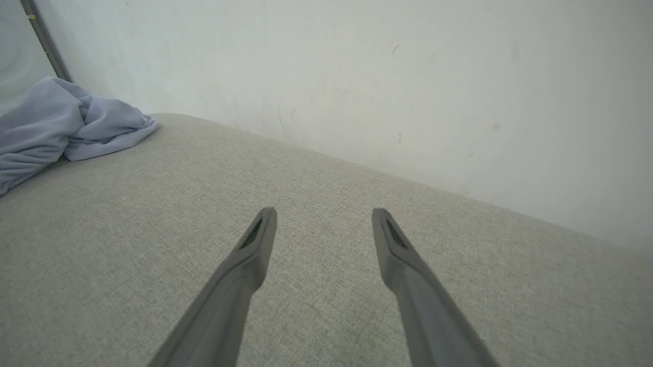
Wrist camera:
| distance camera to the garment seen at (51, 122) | 28.4 centimeters |
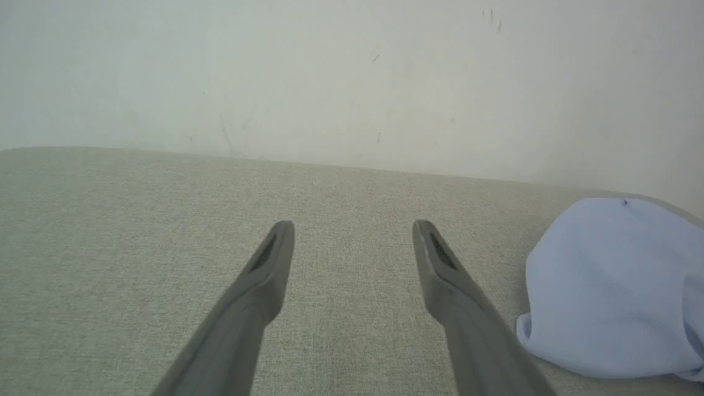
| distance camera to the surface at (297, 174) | 36.8 centimeters |
